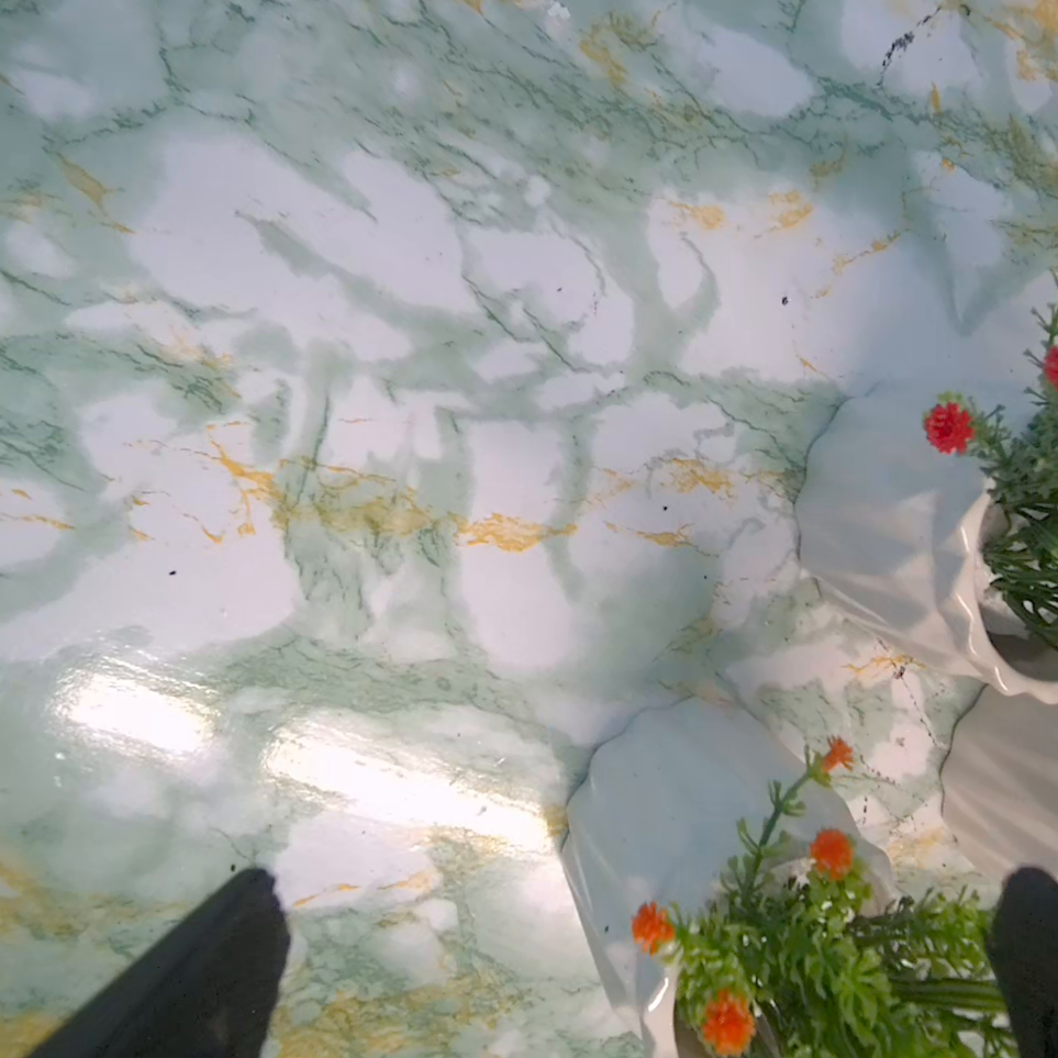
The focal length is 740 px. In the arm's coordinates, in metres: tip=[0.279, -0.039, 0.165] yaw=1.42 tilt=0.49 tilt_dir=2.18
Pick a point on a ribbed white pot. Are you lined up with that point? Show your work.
Ribbed white pot: pixel (893, 505)
Where the gripper would land: (448, 596)
Offset right in the image ≈ 0.125 m
Offset up in the image ≈ 0.029 m
Image right, in the arm's axes = (cos(yaw), sin(yaw)) = (cos(1.42), sin(1.42)) = (0.150, 0.989)
Image up, in the arm's axes = (-sin(yaw), cos(yaw)) = (-0.989, 0.150)
Move = offset right * image right + offset up * image up = 0.125 * (0.150, 0.989) + 0.029 * (-0.989, 0.150) = (-0.010, 0.128) m
New position = tip + move = (0.279, -0.039) + (-0.010, 0.128) = (0.269, 0.089) m
Distance to move = sqrt((-0.010)^2 + 0.128^2) = 0.128 m
Lined up (within 0.02 m)? 0.128 >= 0.02, so no
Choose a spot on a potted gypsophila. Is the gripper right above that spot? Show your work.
Potted gypsophila: pixel (843, 1009)
Where the gripper would land: (448, 596)
Offset right in the image ≈ 0.049 m
Offset up in the image ≈ -0.042 m
Image right, in the arm's axes = (cos(yaw), sin(yaw)) = (cos(1.42), sin(1.42)) = (0.150, 0.989)
Image up, in the arm's axes = (-sin(yaw), cos(yaw)) = (-0.989, 0.150)
Move = offset right * image right + offset up * image up = 0.049 * (0.150, 0.989) + (-0.042) * (-0.989, 0.150) = (0.049, 0.042) m
New position = tip + move = (0.279, -0.039) + (0.049, 0.042) = (0.328, 0.003) m
Distance to move = sqrt(0.049^2 + 0.042^2) = 0.065 m
Lined up (within 0.02 m)? 0.065 >= 0.02, so no
